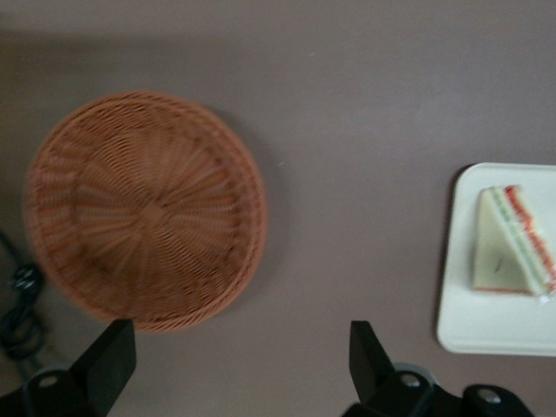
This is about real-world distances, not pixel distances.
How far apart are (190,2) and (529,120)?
45.3cm

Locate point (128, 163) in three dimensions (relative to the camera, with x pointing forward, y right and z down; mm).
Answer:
(466, -192, -58)

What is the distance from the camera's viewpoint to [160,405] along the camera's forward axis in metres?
0.542

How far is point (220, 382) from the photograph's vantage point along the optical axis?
53.6cm

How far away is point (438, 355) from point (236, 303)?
0.300 metres

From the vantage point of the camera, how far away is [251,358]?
530mm

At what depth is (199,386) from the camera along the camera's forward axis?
53.7 centimetres

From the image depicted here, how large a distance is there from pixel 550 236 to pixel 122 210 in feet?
1.883

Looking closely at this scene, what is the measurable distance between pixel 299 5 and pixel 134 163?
0.935 ft

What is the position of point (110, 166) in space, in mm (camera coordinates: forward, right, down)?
(468, -216, -54)

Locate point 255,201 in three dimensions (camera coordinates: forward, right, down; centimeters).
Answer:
(42.9, -2.7, -0.8)

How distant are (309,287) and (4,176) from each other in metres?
0.438

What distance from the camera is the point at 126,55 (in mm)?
458

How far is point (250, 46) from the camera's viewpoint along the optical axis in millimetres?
457

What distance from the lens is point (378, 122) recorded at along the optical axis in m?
0.474

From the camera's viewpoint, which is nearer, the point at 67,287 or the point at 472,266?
the point at 67,287

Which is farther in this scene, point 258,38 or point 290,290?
point 290,290

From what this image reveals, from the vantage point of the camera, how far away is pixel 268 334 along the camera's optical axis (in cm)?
52.3

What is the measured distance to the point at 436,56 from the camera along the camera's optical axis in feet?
1.510

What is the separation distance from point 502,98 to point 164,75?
0.431 m

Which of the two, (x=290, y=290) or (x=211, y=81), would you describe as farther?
(x=290, y=290)
